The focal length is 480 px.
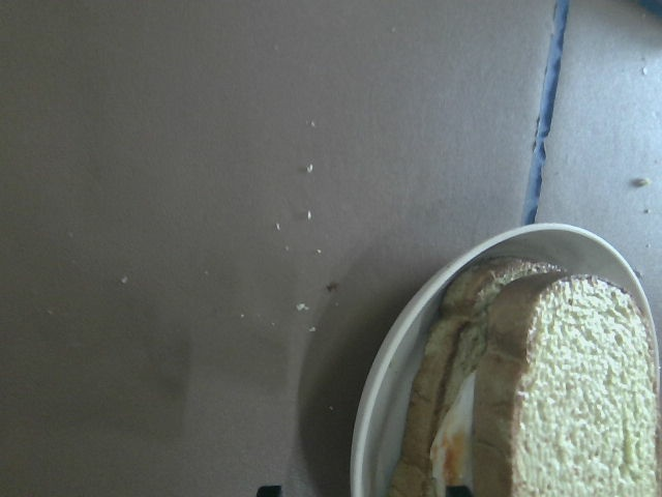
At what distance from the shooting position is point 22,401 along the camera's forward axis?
157mm

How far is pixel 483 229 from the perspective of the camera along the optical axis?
242 mm

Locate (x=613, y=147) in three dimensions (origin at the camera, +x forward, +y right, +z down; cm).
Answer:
(28.4, 16.7, -6.1)

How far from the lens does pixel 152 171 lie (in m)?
0.170

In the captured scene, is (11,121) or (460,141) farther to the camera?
(460,141)

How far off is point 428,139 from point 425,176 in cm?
1.7

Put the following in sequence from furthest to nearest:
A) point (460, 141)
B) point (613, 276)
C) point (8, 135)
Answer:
point (613, 276) → point (460, 141) → point (8, 135)

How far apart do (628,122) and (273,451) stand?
0.274 meters

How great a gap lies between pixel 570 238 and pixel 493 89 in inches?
3.24

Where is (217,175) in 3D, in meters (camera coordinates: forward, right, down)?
(0.180, -0.043, -0.028)

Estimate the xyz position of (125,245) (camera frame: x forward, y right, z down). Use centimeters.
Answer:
(16.8, -7.2, -0.2)

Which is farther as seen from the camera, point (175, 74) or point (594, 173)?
point (594, 173)

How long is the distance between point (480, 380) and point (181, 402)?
0.115 meters

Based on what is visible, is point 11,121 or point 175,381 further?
point 175,381

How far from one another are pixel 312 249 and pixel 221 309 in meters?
0.044

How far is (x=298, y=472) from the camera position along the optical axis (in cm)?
20.5

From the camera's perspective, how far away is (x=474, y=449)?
18.5 cm

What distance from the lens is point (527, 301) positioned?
188mm

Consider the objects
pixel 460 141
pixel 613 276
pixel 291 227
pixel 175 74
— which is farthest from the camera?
pixel 613 276

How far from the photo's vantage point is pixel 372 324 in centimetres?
21.6

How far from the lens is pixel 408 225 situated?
0.724 feet

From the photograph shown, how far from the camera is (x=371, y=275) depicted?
214 millimetres

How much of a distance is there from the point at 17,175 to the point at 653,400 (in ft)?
0.915
